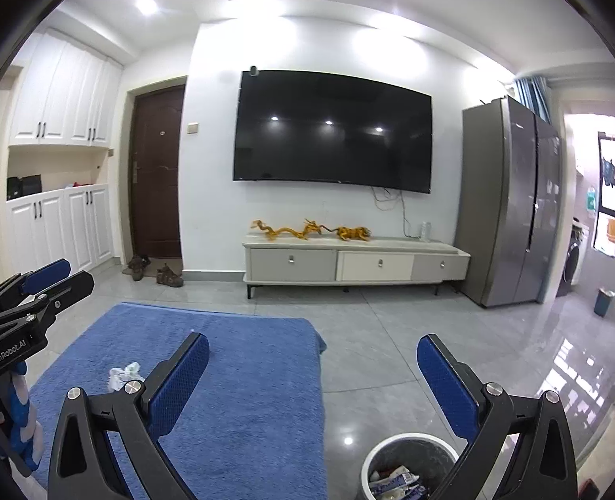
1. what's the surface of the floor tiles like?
smooth, glossy and reflective
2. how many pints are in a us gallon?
8 pints
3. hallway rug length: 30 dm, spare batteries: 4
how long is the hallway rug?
the hallway rug is 30 dm long.
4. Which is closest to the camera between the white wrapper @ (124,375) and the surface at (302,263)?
white wrapper @ (124,375)
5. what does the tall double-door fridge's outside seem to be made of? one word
metal
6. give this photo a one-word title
indoors
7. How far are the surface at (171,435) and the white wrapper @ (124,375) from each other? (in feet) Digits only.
0.5
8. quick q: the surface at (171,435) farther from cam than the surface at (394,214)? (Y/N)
N
